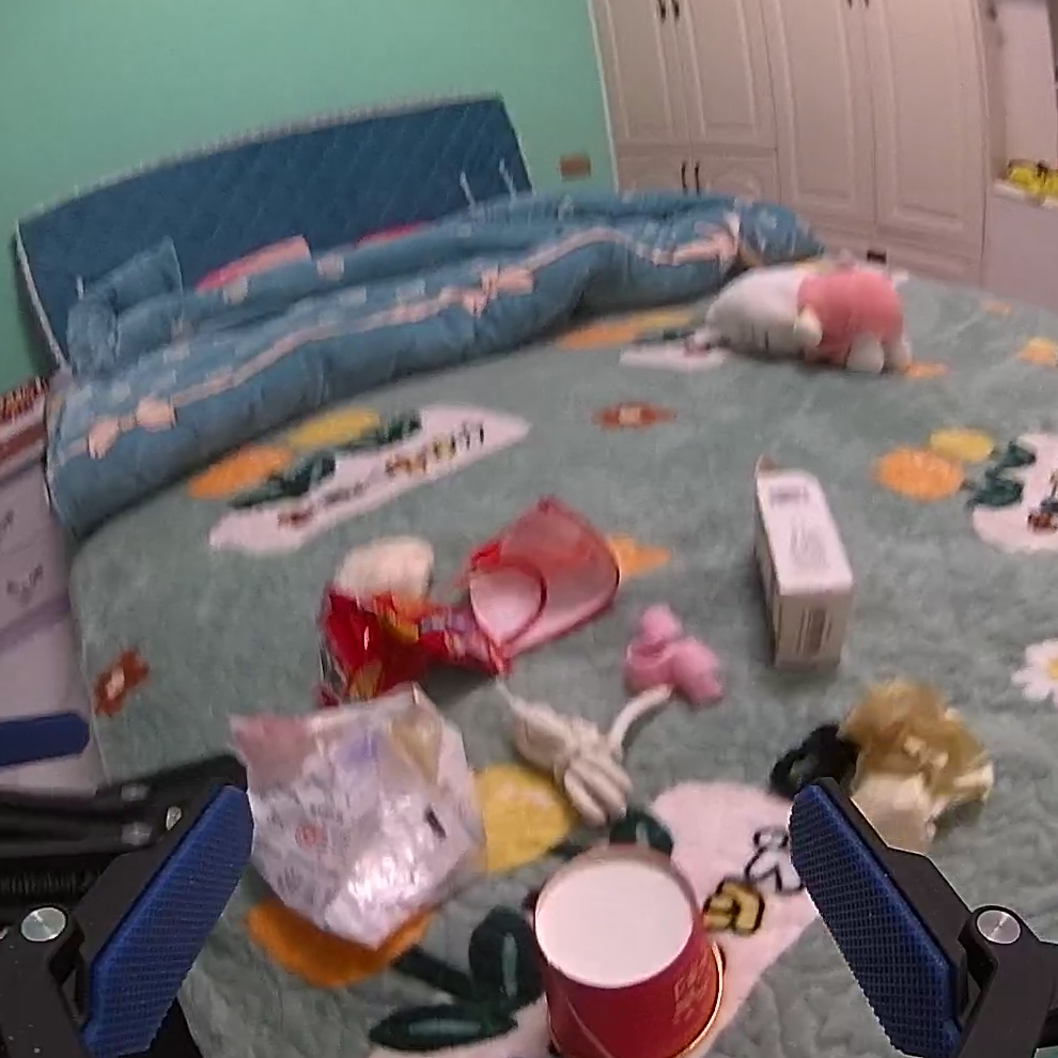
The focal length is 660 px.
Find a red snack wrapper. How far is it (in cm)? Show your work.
Pixel: (382, 641)
Opposite edges: (321, 646), (497, 649)
Size in the image = √((497 − 321)² + (649 − 646)²) = 176 px
Physical size ≈ 10.5 cm
Depth = focal length × physical size ÷ size in the image = 660 × 10.5 ÷ 176 = 39.4 cm
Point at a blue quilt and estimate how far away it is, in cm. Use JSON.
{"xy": [180, 376], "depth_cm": 85.5}
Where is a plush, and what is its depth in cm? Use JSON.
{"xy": [821, 313], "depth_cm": 68.7}
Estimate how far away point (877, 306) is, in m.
0.65
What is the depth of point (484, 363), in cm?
89.9
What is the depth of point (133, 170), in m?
1.35
